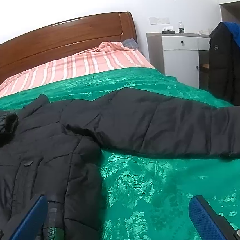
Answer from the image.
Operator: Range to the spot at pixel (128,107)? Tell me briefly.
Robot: 12.3 inches, roughly.
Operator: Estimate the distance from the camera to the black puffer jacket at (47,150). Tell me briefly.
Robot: Somewhere near 8.7 inches.
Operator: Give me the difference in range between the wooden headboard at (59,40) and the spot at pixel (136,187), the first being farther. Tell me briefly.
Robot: Around 58.4 inches, I think.
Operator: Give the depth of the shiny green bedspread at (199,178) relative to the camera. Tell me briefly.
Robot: About 7.2 inches.
